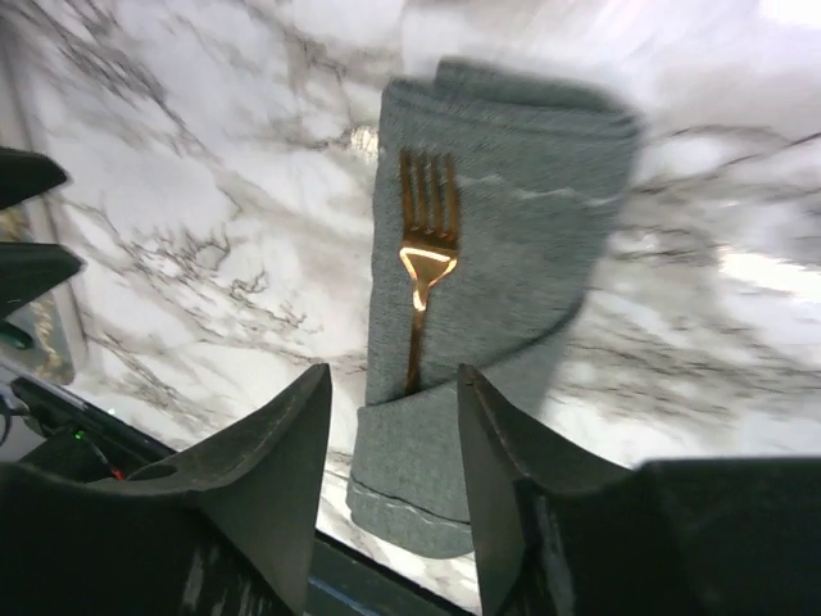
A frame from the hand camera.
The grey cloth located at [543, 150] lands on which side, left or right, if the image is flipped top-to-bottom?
Right.

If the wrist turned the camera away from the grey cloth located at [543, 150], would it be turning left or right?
Left.

